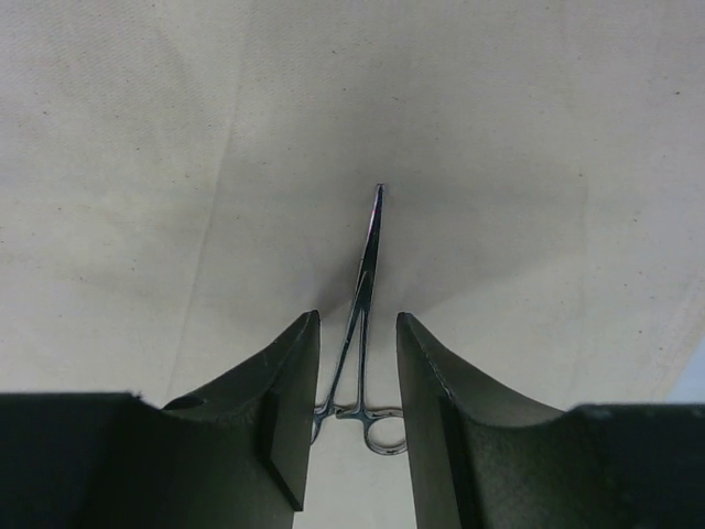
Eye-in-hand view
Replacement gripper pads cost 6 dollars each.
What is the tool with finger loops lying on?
A pale, creased cloth

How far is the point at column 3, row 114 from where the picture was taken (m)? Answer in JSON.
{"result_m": 0.114}

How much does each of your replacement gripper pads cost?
Each replacement gripper pad costs 6 dollars.

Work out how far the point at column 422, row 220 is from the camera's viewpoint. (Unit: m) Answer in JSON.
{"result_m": 0.136}

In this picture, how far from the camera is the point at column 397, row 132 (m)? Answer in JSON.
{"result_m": 0.120}

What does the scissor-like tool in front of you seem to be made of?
It seems to be made of shiny metal.

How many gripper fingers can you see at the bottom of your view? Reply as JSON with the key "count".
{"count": 2}

